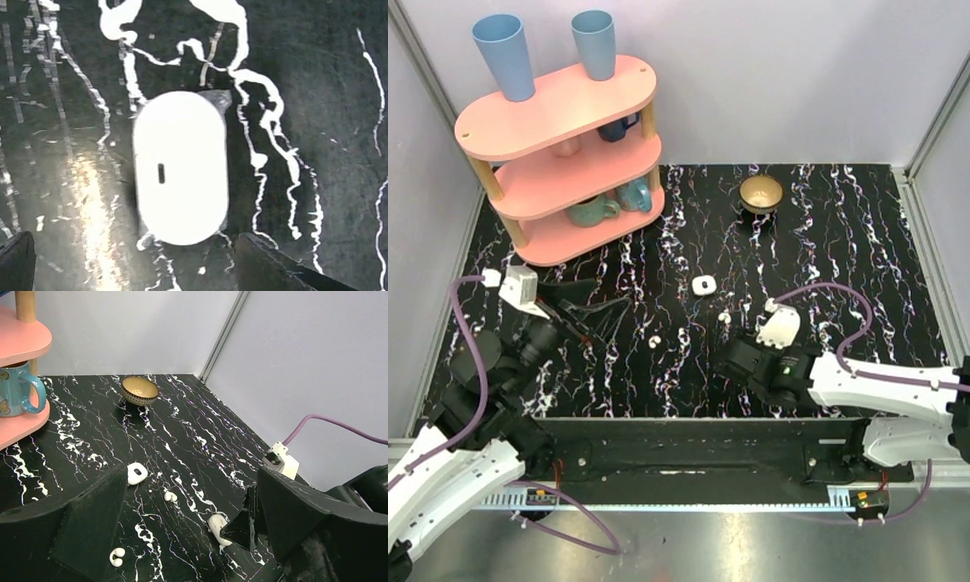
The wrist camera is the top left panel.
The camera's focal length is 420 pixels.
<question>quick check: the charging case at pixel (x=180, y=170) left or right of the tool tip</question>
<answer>right</answer>
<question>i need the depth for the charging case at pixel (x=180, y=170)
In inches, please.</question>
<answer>approximately 7.1 inches</answer>
